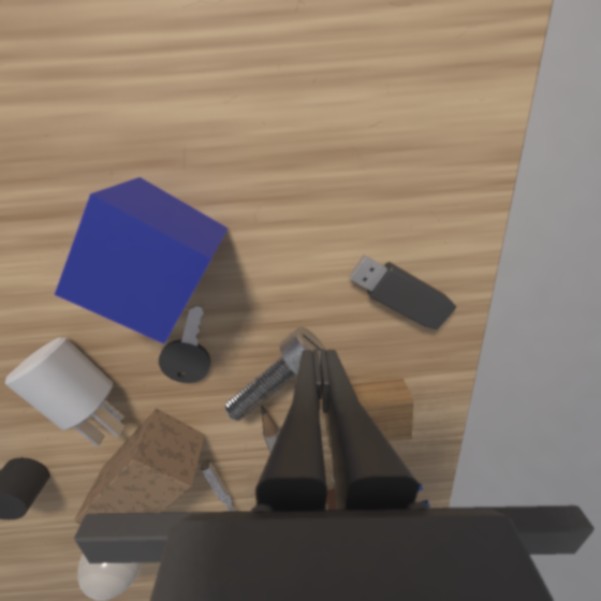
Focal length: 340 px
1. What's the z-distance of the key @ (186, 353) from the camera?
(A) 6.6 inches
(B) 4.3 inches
(A) 6.6 inches
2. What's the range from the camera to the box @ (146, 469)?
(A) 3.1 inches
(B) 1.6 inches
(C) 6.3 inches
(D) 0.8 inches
(C) 6.3 inches
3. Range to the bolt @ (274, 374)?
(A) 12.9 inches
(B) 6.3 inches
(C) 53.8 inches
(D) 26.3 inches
(B) 6.3 inches
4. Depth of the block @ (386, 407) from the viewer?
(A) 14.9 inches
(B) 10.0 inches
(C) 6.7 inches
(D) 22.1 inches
(C) 6.7 inches
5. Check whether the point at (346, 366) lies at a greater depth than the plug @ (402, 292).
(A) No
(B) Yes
(B) Yes
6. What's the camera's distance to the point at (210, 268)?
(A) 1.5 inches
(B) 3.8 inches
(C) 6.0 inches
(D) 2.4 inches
(C) 6.0 inches
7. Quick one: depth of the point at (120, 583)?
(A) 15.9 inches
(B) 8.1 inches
(B) 8.1 inches
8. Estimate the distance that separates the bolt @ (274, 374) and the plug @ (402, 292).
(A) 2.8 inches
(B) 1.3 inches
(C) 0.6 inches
(A) 2.8 inches
